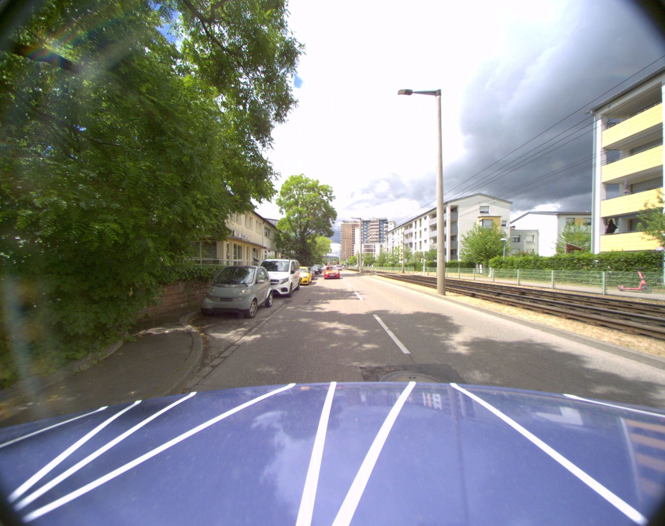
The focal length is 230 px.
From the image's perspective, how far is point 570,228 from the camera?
1511 inches

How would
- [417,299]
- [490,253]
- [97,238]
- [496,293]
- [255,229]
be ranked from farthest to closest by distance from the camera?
[490,253] > [255,229] > [496,293] > [417,299] > [97,238]

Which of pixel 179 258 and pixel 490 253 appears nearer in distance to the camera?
pixel 179 258

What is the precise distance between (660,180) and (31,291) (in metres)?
31.0

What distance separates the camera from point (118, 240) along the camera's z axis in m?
2.54

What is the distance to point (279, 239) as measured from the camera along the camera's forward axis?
107ft

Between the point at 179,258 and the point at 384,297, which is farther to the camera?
the point at 384,297

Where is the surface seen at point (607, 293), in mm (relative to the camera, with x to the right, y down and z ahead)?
(14881, 1517, 12713)

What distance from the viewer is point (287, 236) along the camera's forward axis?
33.2 metres

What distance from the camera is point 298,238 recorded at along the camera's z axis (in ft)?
104

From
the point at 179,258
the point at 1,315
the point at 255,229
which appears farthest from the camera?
the point at 255,229

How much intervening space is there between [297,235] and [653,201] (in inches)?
1248

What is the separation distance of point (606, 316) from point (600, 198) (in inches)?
723

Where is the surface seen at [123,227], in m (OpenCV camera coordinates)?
(-2.38, -0.43, 2.64)

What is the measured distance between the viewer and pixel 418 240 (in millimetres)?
59399

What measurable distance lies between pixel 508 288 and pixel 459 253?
102ft

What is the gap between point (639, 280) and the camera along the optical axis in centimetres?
1151

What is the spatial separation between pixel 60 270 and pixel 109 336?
3.74ft

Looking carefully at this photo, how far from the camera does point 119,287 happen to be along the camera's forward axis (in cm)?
294

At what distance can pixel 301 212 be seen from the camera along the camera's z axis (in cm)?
2863

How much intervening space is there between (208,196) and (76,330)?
2354 mm

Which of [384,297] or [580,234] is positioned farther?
[580,234]

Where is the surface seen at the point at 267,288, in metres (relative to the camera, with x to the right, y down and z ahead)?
(-2.41, 0.81, 8.48)
